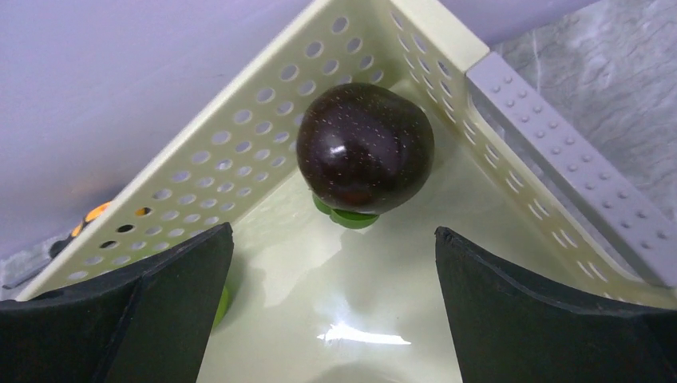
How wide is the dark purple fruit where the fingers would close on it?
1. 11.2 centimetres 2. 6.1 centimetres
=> 2. 6.1 centimetres
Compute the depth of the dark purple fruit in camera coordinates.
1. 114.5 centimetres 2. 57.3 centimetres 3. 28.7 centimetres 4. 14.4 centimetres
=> 4. 14.4 centimetres
